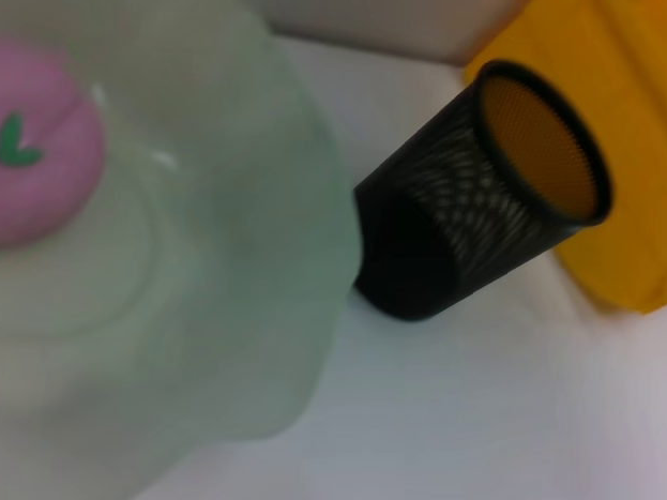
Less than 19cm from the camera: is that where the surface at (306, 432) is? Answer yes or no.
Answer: no
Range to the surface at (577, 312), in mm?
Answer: 426
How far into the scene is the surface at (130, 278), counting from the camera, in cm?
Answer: 25.0
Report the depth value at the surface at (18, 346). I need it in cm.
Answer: 21.7
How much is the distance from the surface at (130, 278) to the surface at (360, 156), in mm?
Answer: 164
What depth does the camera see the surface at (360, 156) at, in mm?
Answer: 369
